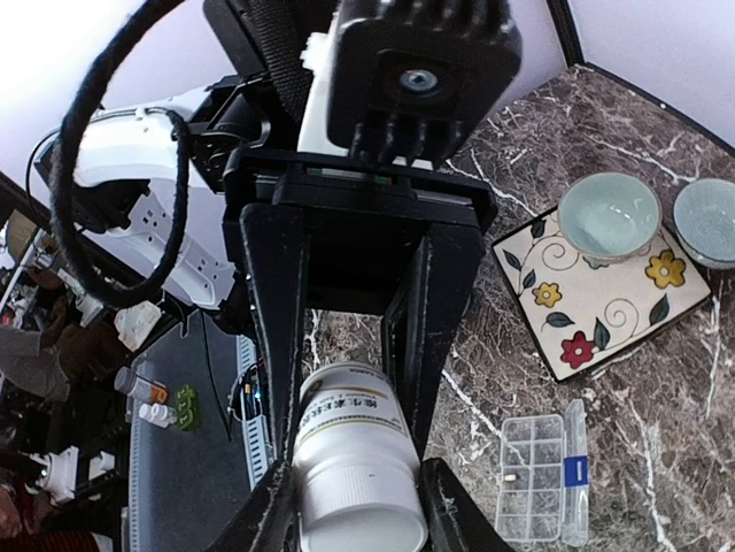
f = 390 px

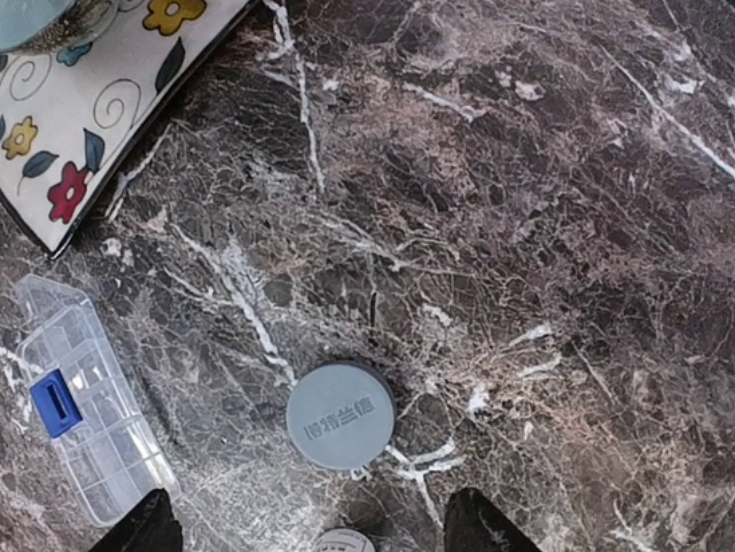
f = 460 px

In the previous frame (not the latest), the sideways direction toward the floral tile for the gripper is right.
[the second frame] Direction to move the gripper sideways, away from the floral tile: right.
